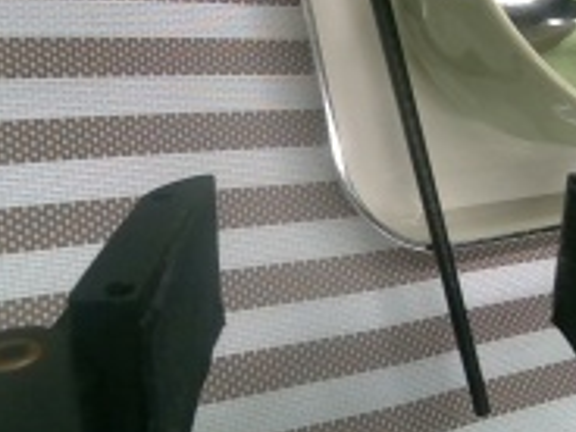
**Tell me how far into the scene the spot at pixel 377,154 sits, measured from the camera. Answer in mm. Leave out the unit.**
209

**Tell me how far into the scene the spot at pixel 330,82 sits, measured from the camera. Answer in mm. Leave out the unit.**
208

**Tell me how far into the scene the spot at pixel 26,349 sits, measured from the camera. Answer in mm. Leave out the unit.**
68

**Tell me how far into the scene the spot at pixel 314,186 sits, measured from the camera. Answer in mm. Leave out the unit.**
203

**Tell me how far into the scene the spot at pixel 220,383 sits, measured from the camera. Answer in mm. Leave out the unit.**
184

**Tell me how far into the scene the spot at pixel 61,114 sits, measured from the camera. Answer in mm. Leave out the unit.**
181

